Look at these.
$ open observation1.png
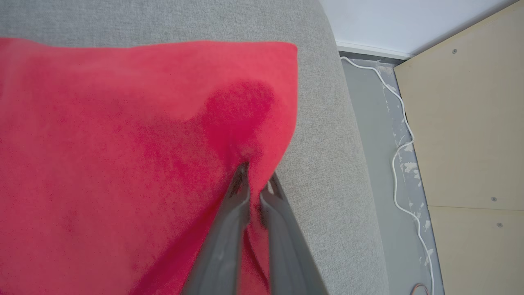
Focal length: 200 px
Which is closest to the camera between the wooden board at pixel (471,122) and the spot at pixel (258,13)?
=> The spot at pixel (258,13).
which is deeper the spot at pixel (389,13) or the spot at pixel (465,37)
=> The spot at pixel (465,37).
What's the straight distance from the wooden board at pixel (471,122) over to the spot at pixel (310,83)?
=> Roughly 618 mm.
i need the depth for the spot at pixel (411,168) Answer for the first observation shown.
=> Roughly 672 mm.
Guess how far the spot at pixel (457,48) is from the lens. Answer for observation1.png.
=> Roughly 563 mm.
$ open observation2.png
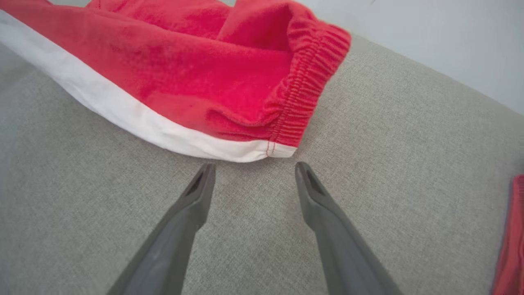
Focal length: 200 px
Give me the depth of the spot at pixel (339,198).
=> Roughly 131 mm.
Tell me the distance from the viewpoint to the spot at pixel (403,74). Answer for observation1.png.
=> Roughly 708 mm.
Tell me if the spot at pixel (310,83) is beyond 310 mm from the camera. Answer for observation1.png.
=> No.
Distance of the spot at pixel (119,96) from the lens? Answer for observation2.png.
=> Roughly 133 mm.
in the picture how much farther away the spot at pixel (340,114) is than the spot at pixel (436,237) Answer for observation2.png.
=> Roughly 48 mm.
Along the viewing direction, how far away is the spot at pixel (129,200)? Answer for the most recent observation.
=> Roughly 131 mm.
